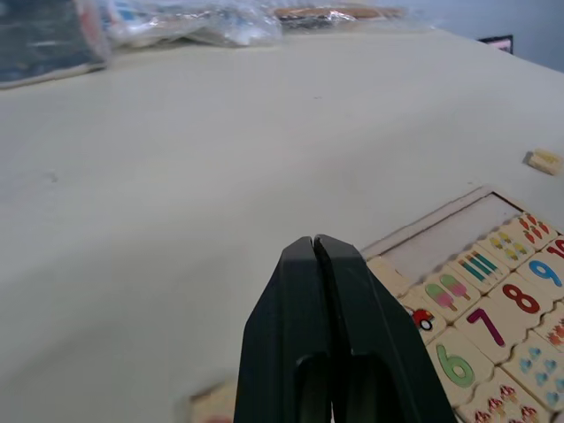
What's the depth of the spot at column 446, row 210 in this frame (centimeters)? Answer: 26.4cm
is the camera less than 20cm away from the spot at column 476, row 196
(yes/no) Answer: no
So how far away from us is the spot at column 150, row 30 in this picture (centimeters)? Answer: 40.0cm
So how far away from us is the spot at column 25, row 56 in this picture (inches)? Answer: 12.3in
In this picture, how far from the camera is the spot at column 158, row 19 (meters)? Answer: 0.409m
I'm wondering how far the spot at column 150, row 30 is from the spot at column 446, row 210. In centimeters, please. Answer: 37.3cm
